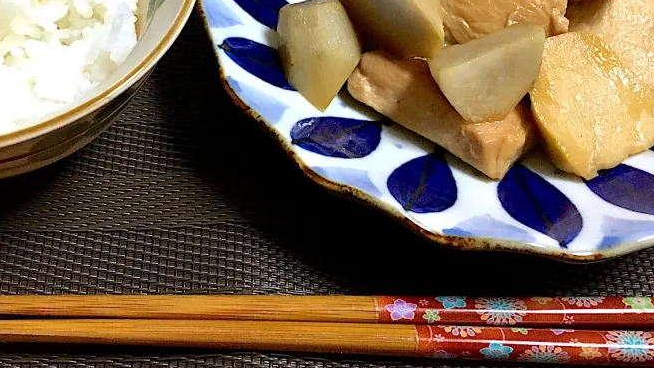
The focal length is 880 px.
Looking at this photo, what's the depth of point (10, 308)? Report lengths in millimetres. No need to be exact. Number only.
227

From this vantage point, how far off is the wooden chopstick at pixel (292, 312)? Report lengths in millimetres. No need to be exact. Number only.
227

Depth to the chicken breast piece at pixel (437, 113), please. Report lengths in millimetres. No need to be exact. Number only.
255

